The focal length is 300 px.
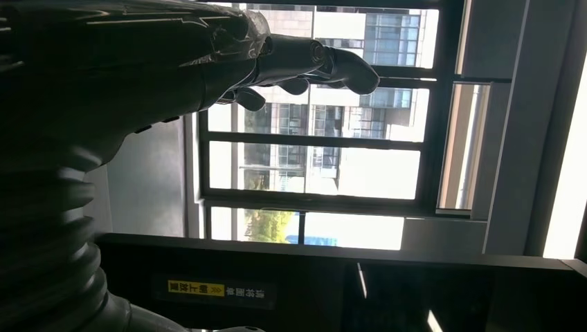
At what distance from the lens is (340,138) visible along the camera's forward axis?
2.910 metres

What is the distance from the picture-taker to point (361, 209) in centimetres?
293.0

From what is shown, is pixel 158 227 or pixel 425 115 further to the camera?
pixel 425 115

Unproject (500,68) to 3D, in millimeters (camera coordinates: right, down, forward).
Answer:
(1740, -832, 2488)

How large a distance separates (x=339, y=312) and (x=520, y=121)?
2.629 meters

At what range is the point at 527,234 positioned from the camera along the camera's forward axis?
2.464 meters

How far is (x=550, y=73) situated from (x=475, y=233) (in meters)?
1.427

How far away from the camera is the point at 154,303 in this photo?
0.499m

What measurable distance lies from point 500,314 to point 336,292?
0.831ft

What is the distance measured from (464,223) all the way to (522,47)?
1.516m

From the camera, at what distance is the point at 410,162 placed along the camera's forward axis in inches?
112.57

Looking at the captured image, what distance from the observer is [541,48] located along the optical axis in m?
2.263

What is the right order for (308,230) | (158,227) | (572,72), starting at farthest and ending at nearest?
(308,230), (572,72), (158,227)

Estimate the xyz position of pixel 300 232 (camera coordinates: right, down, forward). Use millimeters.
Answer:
(70, 659, 3040)

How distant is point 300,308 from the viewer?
481mm

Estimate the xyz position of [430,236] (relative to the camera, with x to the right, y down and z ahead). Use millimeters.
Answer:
(1277, 639, 2776)

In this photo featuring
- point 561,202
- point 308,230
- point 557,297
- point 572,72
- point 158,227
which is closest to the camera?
point 557,297

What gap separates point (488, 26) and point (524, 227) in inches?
66.63

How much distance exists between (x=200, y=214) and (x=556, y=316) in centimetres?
291.5

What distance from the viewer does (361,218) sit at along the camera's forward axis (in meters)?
2.933

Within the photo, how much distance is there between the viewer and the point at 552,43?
224.9 centimetres

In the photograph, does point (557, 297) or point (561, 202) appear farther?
point (561, 202)

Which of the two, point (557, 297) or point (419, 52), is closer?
point (557, 297)
